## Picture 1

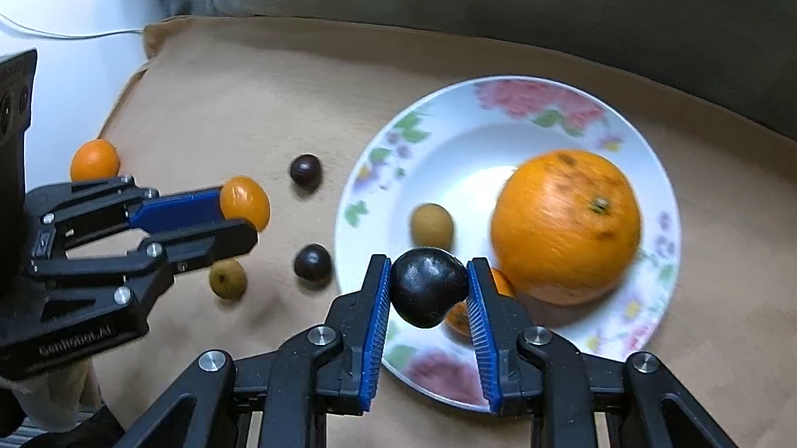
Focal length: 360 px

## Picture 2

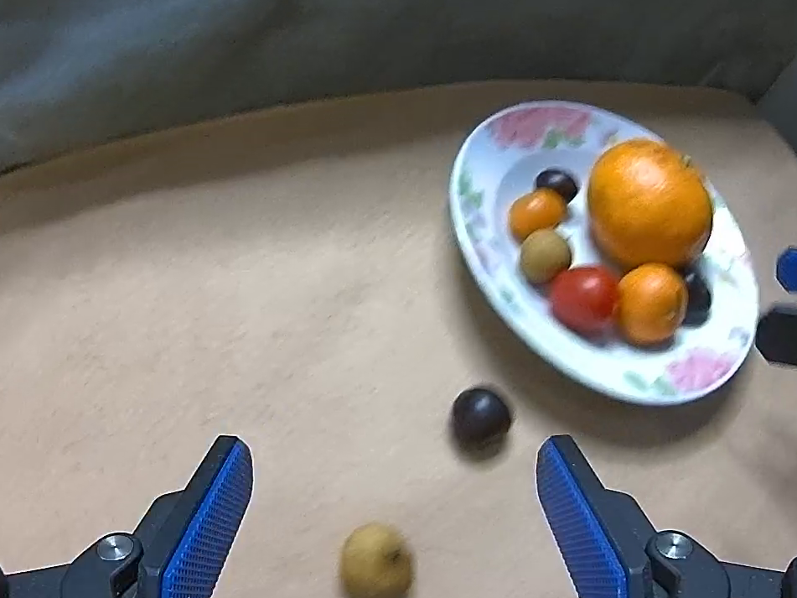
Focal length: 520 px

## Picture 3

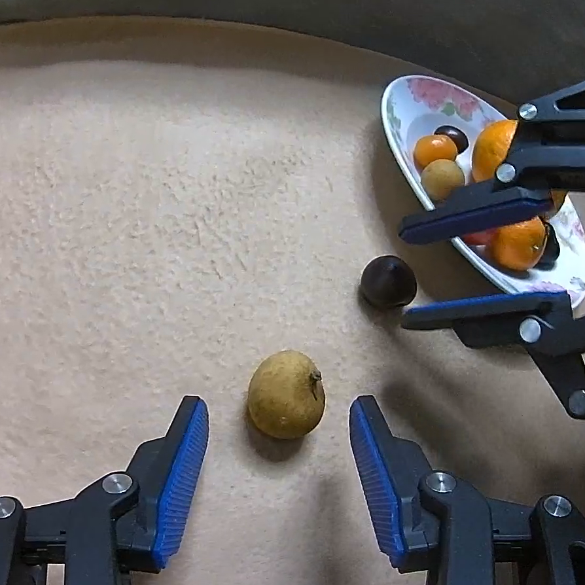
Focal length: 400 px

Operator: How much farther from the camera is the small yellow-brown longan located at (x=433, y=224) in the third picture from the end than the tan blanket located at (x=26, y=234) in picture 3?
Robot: 0.050 meters
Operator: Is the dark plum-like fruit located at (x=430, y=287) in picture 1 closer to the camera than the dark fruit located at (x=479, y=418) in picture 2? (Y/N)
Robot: Y
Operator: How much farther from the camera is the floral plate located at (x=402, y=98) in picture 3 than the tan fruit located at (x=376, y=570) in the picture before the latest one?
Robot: 0.060 meters
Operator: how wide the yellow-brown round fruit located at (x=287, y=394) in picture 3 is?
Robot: 0.026 meters
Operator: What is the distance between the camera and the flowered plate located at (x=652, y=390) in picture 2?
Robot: 0.195 meters
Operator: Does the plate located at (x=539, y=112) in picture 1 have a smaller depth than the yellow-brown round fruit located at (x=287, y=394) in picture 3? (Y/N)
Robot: N
